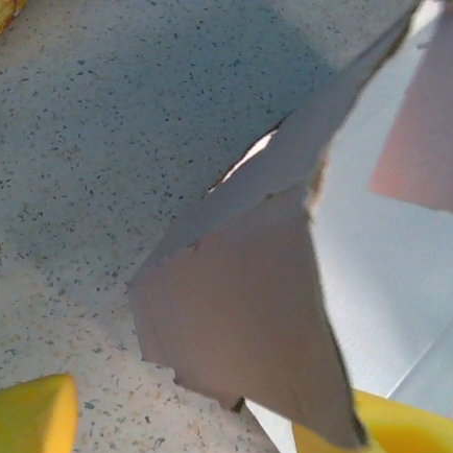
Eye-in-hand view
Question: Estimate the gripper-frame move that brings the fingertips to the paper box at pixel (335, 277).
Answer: right 9.3 cm / down 5.6 cm / forward 14.9 cm

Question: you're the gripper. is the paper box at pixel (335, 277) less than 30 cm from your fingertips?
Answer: yep

